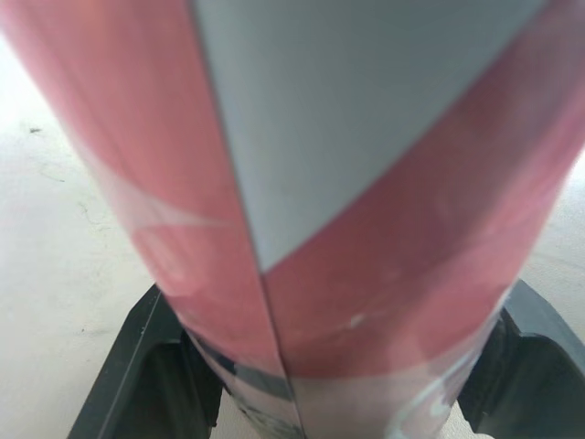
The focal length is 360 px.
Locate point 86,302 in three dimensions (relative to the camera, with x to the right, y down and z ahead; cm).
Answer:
(-6.9, 2.8, 11.8)

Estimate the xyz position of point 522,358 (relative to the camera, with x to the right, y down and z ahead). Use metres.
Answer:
(0.039, 0.024, 0.061)

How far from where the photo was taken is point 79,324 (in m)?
0.112

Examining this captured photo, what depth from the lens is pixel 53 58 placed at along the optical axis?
0.062m

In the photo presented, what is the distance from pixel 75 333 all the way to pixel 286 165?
0.331 feet

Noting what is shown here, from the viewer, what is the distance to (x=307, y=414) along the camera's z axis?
0.061 m

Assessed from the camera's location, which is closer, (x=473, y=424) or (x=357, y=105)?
(x=357, y=105)

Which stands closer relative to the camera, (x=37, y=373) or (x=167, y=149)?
(x=167, y=149)

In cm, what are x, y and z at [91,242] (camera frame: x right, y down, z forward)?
(-7.7, 0.9, 13.5)

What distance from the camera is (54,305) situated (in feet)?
0.384

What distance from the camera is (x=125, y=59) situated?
0.047 meters

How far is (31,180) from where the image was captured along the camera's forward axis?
0.164 meters

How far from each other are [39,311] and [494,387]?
130 mm

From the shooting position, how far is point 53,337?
110 millimetres

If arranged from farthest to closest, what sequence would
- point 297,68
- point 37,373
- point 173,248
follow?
point 37,373
point 173,248
point 297,68

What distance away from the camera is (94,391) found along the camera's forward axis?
56mm

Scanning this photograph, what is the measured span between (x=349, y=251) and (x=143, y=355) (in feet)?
0.126

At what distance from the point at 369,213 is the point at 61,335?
108 millimetres

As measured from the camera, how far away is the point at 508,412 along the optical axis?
64mm

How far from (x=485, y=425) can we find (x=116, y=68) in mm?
88

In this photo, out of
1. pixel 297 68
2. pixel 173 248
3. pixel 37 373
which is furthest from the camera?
pixel 37 373

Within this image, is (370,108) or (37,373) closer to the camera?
(370,108)

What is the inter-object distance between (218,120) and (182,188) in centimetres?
1.4
